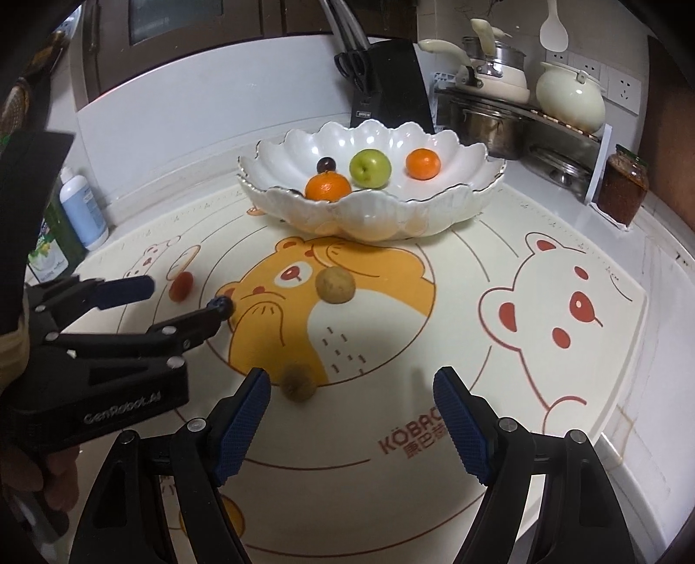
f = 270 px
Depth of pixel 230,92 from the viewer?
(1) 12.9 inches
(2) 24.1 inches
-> 1
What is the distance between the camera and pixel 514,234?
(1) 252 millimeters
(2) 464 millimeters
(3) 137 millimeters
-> 1
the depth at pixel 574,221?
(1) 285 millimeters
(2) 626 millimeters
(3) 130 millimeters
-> 1
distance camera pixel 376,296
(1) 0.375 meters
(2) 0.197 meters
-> 2
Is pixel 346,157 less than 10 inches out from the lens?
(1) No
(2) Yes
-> 1
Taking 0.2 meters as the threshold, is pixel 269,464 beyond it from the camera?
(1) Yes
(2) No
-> 2
